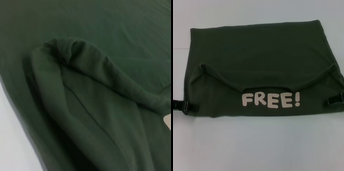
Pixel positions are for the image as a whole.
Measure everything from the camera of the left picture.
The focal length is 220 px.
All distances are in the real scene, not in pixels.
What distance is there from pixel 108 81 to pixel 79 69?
0.042 m

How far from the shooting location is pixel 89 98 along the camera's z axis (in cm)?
25.4

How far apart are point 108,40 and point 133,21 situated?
0.347 ft

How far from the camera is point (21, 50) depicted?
0.805 ft

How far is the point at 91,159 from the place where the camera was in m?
0.203

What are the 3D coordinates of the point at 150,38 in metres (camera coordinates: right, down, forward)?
(0.120, -0.087, 0.409)

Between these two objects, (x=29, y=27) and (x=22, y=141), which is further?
(x=29, y=27)

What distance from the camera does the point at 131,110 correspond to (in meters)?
0.276

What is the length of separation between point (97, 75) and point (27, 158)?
0.439 feet

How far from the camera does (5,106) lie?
20.0 centimetres

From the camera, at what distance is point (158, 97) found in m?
0.309

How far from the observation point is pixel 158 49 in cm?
39.9

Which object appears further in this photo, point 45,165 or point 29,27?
point 29,27

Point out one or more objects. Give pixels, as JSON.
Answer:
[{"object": "shirt", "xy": [72, 53]}]

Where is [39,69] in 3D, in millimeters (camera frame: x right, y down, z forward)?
(-50, -17, 235)

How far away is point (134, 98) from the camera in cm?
28.9

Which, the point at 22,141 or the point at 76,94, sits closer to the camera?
the point at 22,141

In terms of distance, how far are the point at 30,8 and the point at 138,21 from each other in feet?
0.717
